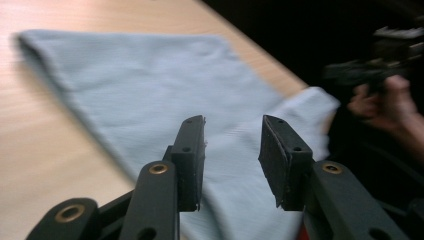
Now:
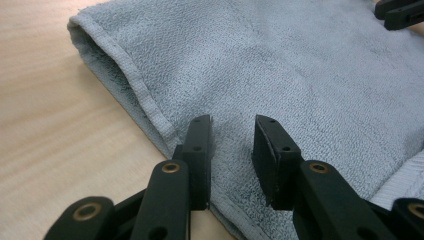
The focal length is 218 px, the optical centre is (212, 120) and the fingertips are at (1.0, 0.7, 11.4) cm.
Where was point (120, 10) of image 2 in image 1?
[53, 36]
